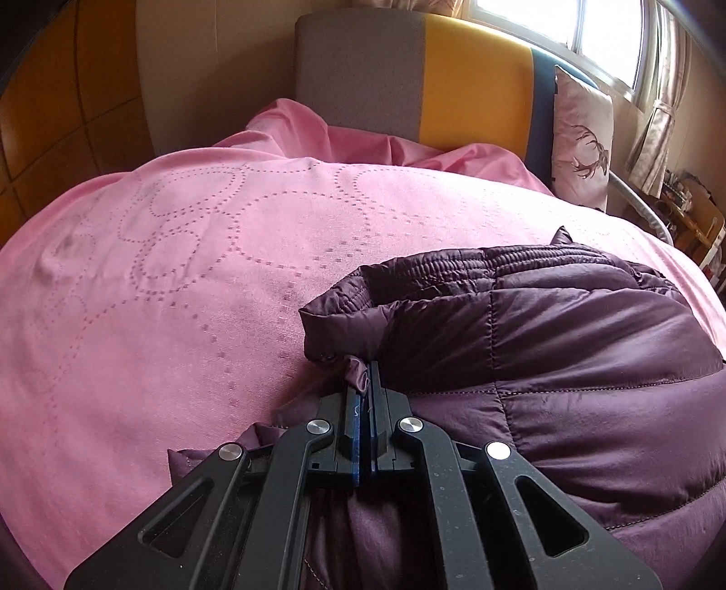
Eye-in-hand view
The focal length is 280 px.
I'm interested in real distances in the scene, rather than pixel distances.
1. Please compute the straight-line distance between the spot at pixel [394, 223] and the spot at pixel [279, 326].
Approximately 11.4 centimeters
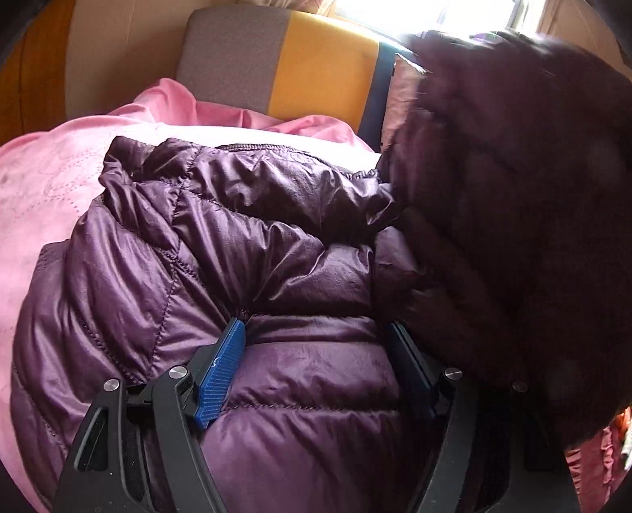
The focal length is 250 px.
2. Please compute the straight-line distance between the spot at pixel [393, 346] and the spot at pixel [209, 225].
Approximately 10.4 centimeters
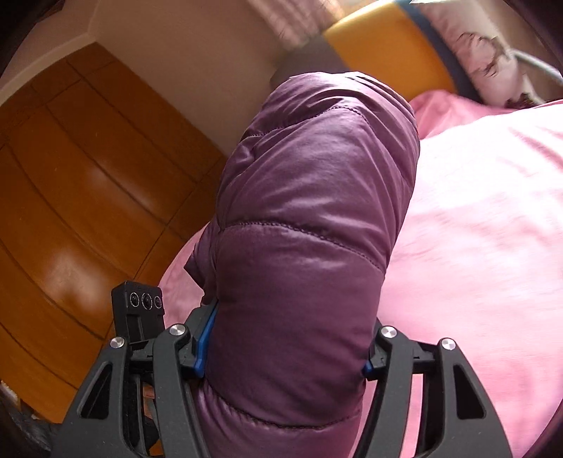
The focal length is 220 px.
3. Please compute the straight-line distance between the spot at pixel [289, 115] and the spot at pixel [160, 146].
Approximately 152.1 centimeters
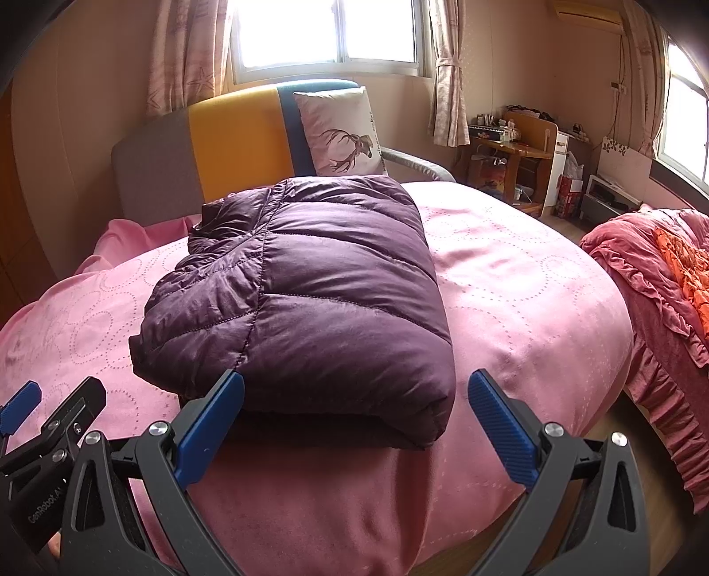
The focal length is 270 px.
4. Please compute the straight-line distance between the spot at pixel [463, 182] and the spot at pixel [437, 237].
Approximately 164.1 centimeters
